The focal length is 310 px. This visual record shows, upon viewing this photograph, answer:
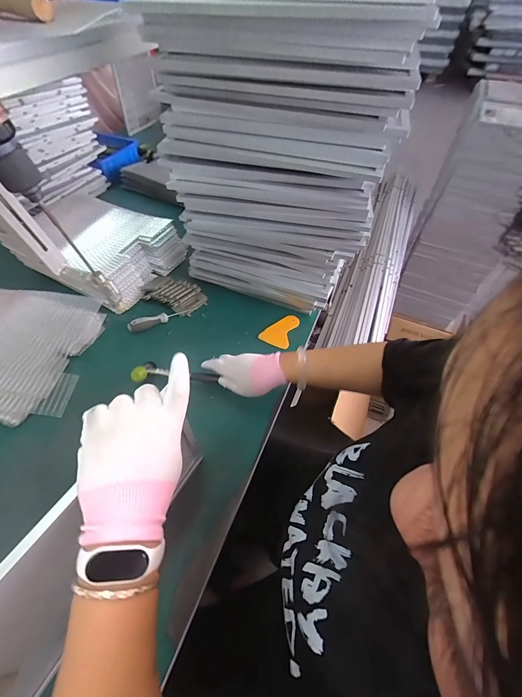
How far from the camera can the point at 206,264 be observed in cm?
72.1

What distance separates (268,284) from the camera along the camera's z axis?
0.694 metres

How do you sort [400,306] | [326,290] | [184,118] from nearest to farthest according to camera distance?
[184,118] < [326,290] < [400,306]

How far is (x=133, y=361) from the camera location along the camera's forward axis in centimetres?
66.9

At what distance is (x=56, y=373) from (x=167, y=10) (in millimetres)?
588

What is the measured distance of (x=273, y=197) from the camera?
0.511 m

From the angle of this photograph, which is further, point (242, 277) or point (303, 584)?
point (242, 277)

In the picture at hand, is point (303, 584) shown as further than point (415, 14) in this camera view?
No

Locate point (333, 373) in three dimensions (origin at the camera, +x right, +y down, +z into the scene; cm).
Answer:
(12.0, 4.2, 50.8)

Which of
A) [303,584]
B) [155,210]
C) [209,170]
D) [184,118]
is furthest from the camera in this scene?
[155,210]

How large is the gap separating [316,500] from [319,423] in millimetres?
819

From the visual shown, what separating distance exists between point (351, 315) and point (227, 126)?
69.9 centimetres

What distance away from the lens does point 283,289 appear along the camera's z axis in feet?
2.257

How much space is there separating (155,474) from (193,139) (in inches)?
19.00

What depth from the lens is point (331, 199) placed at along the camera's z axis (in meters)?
0.495

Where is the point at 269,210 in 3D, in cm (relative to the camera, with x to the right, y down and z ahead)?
(1.5, -24.2, 53.5)

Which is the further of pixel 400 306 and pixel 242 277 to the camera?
pixel 400 306

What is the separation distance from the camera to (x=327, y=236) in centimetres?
55.6

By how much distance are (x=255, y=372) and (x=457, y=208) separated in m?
1.176

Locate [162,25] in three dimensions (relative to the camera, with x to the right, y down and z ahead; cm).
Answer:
(-12.4, -40.4, 38.2)

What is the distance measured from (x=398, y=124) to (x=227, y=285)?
1.550 ft

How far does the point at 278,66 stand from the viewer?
382 millimetres

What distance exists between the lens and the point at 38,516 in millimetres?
533
